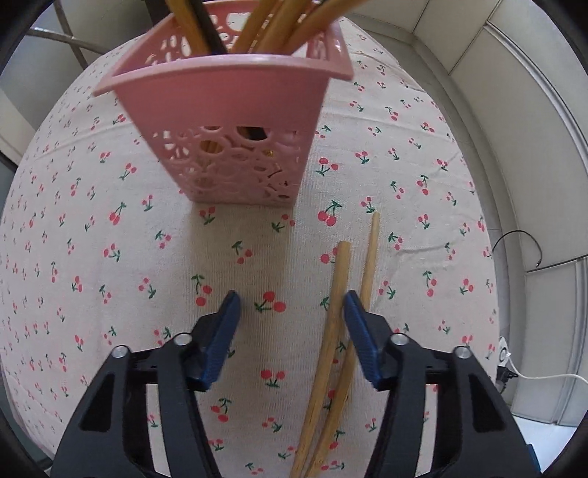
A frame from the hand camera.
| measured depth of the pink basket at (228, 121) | 0.063 m |
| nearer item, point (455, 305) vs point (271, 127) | point (271, 127) |
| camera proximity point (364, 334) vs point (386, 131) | point (364, 334) |
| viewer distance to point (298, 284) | 0.130 m |
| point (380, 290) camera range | 0.133 m |
